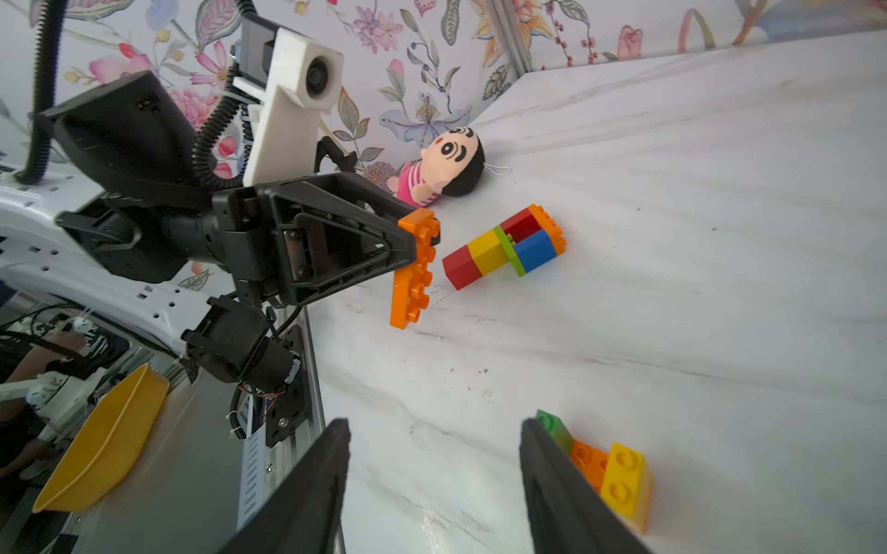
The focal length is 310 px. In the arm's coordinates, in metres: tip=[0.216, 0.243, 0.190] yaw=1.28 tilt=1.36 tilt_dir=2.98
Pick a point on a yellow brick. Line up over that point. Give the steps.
Yellow brick: pixel (488, 252)
Spot straight below the gripper: (580, 552)
Offset right in the image ≈ -0.012 m
Offset up in the image ≈ 0.254 m
Image right, in the arm's axes = (cos(yaw), sin(yaw)) = (cos(1.28), sin(1.28)) = (0.287, 0.958)
Image up, in the arm's axes = (-sin(yaw), cos(yaw)) = (-0.958, 0.287)
Move = offset right × image right + offset up × image up = -0.012 × (0.287, 0.958) + 0.254 × (-0.958, 0.287) = (-0.247, 0.061) m
Target = tip + move = (0.216, 0.243) + (-0.247, 0.061) = (-0.031, 0.304) m
Length of the move = √((-0.247)² + 0.061²) = 0.254 m
Lined up to begin with (within 0.02 m)? 0.254 ≥ 0.02, so no
